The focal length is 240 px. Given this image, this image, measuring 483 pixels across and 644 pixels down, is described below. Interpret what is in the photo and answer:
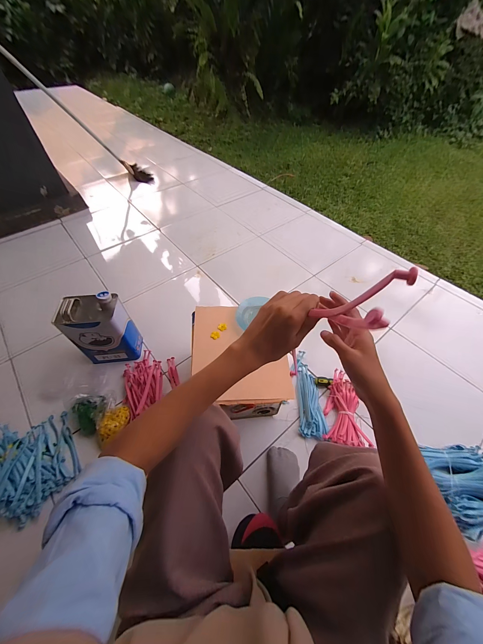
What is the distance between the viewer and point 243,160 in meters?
2.218

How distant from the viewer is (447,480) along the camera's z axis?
60.4 centimetres

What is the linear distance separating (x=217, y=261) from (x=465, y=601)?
1.151 metres

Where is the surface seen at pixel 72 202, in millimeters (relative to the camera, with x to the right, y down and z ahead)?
(-930, -659, 1325)

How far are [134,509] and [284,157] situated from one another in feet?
8.959

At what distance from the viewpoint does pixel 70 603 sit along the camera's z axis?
0.158 meters

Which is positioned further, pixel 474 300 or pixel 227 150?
pixel 227 150

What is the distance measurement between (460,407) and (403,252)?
1.142 metres

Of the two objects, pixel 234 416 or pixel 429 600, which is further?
pixel 234 416

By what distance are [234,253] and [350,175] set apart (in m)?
1.637

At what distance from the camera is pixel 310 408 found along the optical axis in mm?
739

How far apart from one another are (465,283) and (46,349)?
2145 millimetres

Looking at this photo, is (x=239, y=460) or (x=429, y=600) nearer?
(x=429, y=600)

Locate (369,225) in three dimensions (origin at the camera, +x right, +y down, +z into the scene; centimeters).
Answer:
(93.3, -70.5, 175.6)

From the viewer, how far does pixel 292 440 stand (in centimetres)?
69.5

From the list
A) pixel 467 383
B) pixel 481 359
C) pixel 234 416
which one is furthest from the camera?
pixel 481 359

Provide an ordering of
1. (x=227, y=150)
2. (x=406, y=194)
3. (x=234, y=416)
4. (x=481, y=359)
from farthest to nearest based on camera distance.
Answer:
1. (x=227, y=150)
2. (x=406, y=194)
3. (x=481, y=359)
4. (x=234, y=416)

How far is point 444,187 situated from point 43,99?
299.3 centimetres

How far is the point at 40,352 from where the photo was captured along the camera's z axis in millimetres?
835

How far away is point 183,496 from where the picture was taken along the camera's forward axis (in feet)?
1.110

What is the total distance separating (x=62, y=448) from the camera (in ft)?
2.179

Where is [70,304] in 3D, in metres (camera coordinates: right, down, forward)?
(-0.474, -0.049, 0.668)

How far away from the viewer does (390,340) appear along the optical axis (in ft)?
3.067
